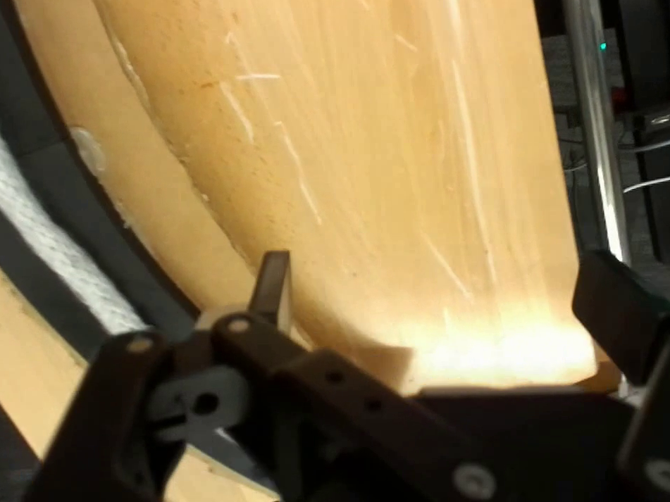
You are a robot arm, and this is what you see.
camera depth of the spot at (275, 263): 15.0 centimetres.
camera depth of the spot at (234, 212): 36.3 centimetres.
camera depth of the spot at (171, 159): 29.5 centimetres.
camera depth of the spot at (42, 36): 26.6 centimetres.
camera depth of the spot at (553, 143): 38.0 centimetres.
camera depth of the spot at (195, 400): 10.7 centimetres.
